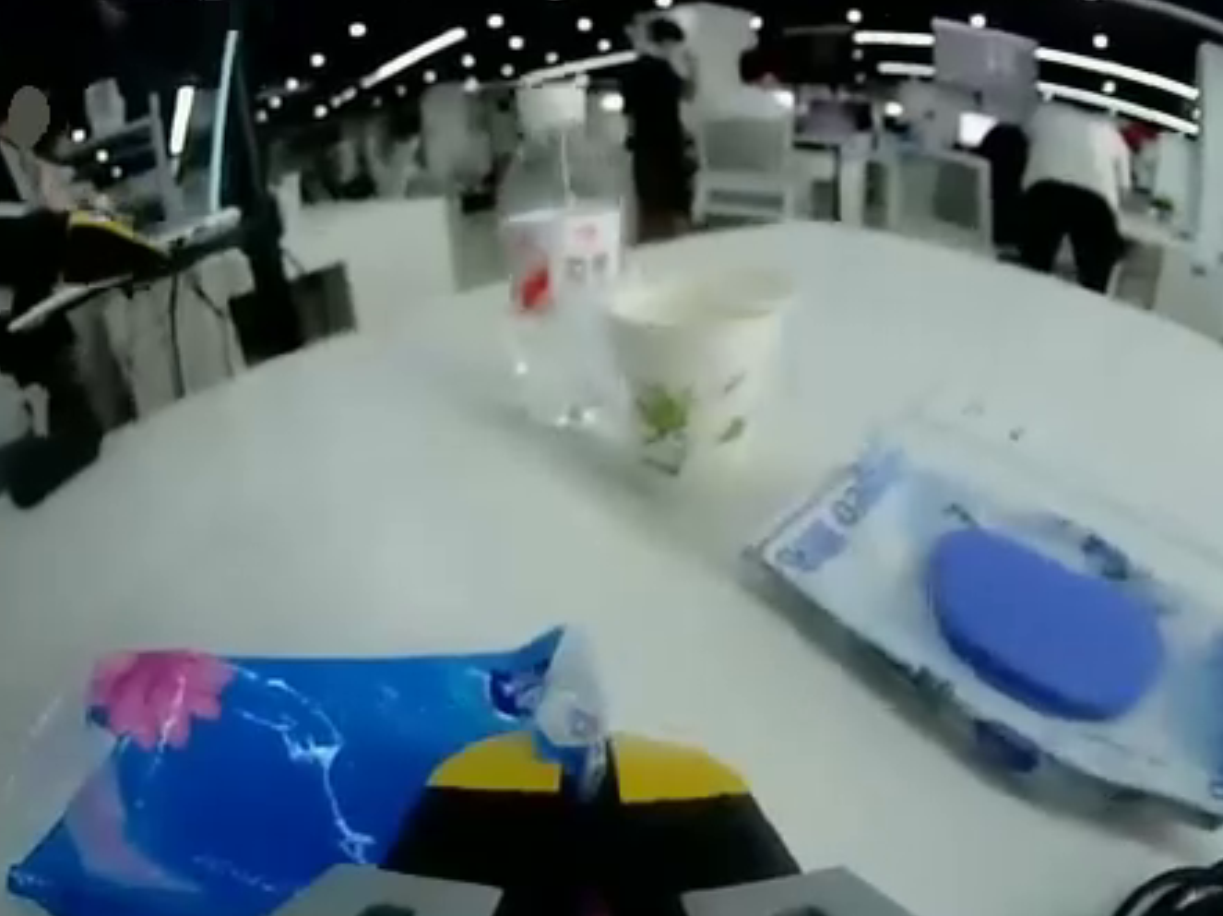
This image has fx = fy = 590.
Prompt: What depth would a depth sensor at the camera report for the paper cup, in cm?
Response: approx. 20.8 centimetres

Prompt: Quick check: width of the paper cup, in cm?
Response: approx. 6.0 centimetres

